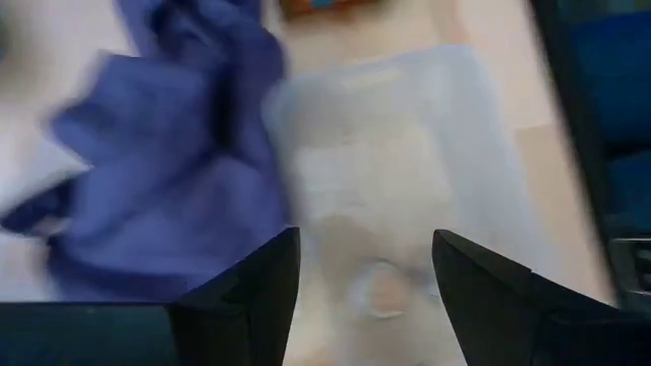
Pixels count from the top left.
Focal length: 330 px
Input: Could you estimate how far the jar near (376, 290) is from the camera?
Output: 20.2 cm
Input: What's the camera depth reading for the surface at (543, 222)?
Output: 27.5 cm
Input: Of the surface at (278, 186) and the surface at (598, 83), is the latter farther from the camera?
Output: Yes
